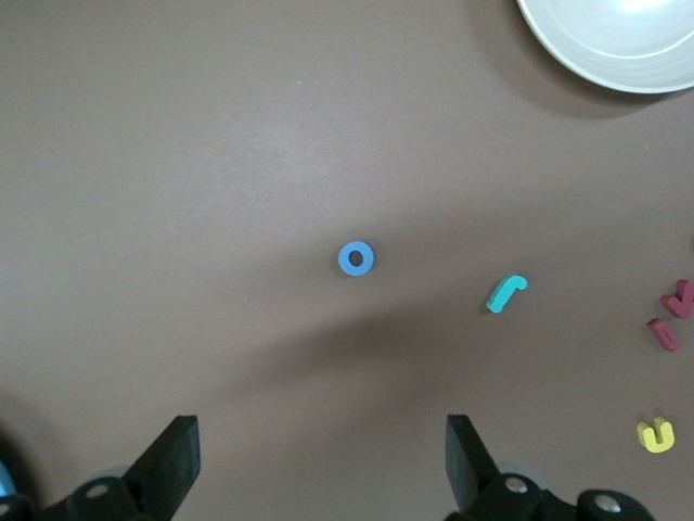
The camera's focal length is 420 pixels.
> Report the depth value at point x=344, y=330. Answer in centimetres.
approximately 31.3 cm
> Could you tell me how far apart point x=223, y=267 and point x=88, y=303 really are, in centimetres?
approximately 10.3 cm
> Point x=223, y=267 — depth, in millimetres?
approximately 303 mm
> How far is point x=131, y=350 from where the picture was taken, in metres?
approximately 0.310 m
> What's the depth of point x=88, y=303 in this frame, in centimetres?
approximately 30.4 cm
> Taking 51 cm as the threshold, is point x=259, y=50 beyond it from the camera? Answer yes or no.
no
